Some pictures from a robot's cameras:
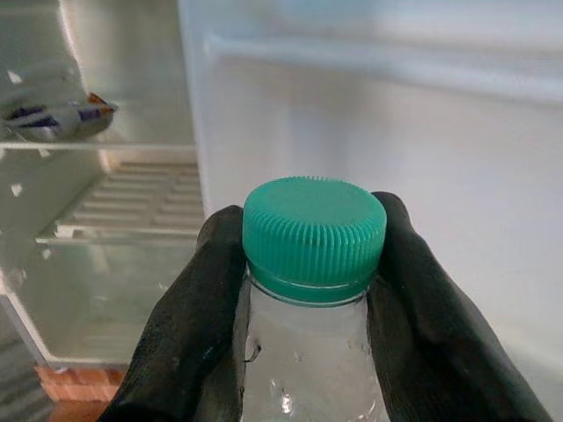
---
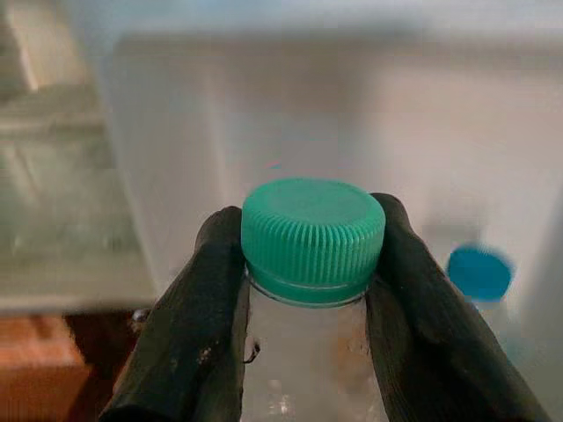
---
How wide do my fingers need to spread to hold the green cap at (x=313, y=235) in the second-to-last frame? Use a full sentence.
The true width of the green cap at (x=313, y=235) in the second-to-last frame is 29 mm.
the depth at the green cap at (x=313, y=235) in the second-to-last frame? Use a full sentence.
Seen from the camera, the green cap at (x=313, y=235) in the second-to-last frame lies at a depth of 65 mm.
